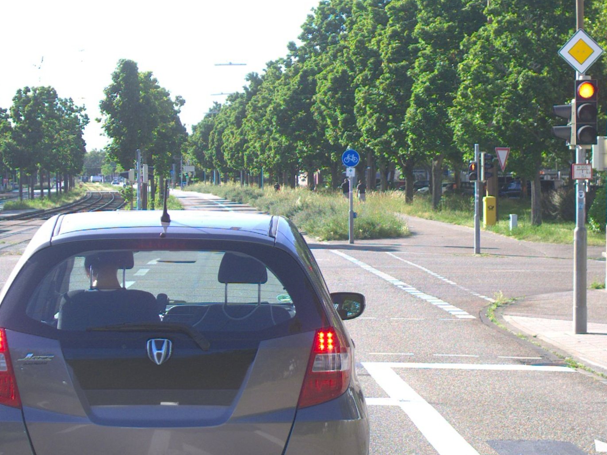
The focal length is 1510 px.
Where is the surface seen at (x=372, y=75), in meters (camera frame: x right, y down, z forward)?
(3.53, -7.79, 78.33)

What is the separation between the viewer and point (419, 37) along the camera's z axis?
7729 cm

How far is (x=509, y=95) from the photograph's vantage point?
5236 cm

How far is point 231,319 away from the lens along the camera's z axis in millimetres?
7156

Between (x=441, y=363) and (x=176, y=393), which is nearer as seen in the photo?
(x=176, y=393)

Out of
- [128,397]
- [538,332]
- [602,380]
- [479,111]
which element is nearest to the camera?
[128,397]

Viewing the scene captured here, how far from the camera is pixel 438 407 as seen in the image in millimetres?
12099

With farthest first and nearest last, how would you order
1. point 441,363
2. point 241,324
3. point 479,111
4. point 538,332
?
point 479,111 > point 538,332 > point 441,363 > point 241,324

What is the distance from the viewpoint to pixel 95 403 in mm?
5698

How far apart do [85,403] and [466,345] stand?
12.7 m

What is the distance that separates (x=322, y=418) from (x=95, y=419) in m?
0.87

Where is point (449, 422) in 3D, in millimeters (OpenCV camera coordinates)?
(1089, 1441, 11302)

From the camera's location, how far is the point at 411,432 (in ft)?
35.4

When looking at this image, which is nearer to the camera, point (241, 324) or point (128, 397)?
point (128, 397)

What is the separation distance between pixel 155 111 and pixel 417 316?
3523 cm

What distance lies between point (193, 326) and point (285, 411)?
2.46 meters

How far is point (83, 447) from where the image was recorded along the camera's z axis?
5643 mm

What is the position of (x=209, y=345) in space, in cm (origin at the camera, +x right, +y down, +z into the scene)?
(-45, 56, 723)

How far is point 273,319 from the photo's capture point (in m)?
7.19

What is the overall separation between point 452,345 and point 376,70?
6147 cm

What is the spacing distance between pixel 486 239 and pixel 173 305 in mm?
44349

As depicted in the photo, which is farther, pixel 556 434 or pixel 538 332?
pixel 538 332

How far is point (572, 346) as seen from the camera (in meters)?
17.9
